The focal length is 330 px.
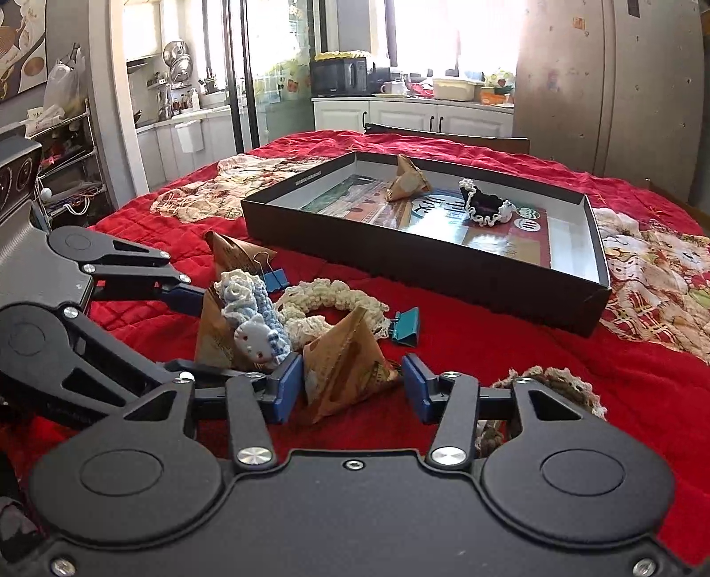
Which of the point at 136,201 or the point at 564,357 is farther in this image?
the point at 136,201

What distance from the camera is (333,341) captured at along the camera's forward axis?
14.4 centimetres

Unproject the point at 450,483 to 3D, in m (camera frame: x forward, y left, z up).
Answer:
(0.047, -0.017, -0.035)

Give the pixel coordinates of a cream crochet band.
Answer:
(337, 295)

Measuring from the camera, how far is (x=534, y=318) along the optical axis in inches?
7.86

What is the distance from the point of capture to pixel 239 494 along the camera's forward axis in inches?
1.73

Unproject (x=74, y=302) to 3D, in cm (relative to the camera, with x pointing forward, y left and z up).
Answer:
(11.4, 13.0, -1.1)

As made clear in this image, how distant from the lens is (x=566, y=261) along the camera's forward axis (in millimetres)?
252

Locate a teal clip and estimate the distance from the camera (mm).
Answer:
[406, 326], 201 mm

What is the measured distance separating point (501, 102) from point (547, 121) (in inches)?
22.79

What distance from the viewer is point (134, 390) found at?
0.112 m

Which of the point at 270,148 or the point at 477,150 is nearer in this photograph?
the point at 477,150

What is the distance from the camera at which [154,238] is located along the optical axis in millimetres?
351

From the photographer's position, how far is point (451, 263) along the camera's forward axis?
21.7 cm

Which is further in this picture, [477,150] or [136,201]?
[477,150]

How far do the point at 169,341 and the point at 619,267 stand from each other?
39.6cm

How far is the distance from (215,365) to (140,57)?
170.26 inches

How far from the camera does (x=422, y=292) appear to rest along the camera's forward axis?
23.7 centimetres

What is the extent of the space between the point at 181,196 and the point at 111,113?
114.7 centimetres
